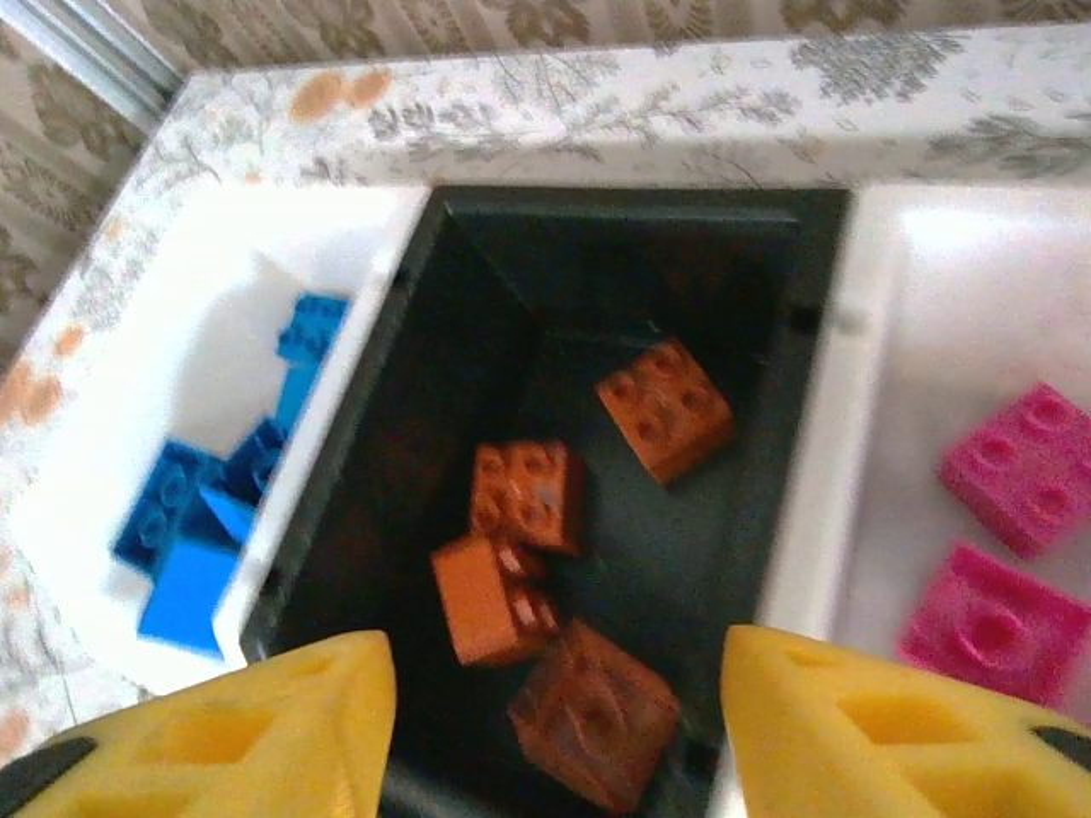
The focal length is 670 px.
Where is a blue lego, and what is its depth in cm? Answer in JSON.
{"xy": [183, 467], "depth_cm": 25.0}
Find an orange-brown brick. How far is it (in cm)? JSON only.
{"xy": [665, 404], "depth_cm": 20.7}
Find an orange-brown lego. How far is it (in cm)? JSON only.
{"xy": [529, 484], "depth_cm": 21.4}
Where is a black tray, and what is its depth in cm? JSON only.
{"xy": [529, 290], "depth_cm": 22.6}
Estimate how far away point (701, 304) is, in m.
0.199
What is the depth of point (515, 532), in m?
0.209
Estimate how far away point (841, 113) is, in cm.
24.9
